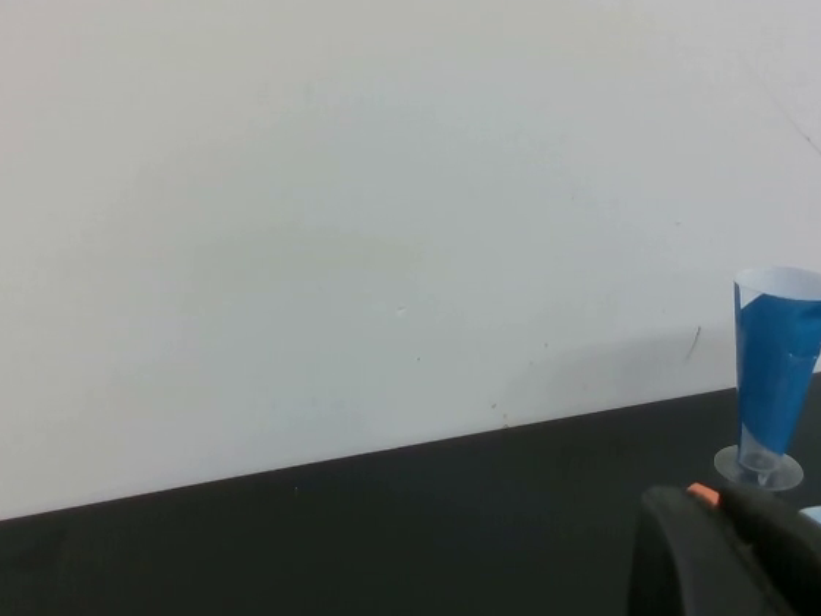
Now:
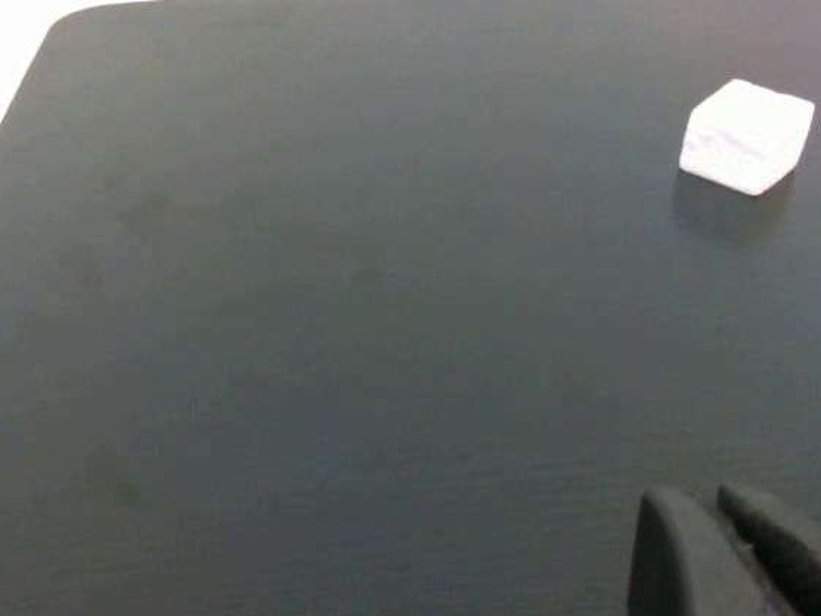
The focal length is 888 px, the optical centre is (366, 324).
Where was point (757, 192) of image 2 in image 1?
out of view
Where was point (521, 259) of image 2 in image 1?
out of view
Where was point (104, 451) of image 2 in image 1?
out of view
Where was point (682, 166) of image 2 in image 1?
out of view
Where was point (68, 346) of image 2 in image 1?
out of view
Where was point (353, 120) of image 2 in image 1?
out of view
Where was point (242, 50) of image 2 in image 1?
[0, 611]
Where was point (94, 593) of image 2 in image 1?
out of view
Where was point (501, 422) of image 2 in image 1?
out of view
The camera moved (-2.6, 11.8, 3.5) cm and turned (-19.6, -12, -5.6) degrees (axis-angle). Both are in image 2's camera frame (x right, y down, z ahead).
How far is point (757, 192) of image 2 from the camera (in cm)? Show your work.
Match in image 1: out of view, so can't triangulate
Depth ≈ 35.4 cm
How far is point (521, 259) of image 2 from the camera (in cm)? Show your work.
Match in image 1: out of view, so can't triangulate
Depth ≈ 33.1 cm
